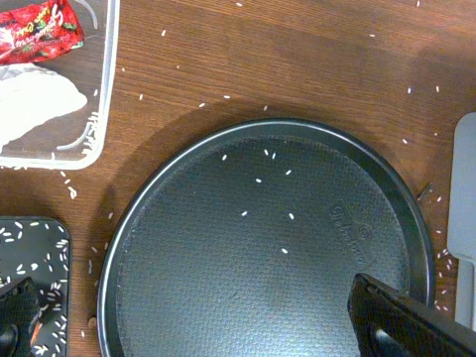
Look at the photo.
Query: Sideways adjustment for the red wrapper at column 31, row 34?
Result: Centering the tool tip on the red wrapper at column 31, row 34 calls for a sideways translation of 146 mm to the left.
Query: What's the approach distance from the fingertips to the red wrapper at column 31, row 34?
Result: To be level with the red wrapper at column 31, row 34, the gripper must still advance 239 mm.
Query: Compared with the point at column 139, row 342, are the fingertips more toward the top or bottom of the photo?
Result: The fingertips are closer to the top edge than the point at column 139, row 342.
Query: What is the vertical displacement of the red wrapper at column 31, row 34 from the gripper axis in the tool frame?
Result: The up/down move of the end effector in its own frame that lines it up with the red wrapper at column 31, row 34 is 63 mm up.
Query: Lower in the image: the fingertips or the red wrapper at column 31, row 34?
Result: The fingertips are lower in the image.
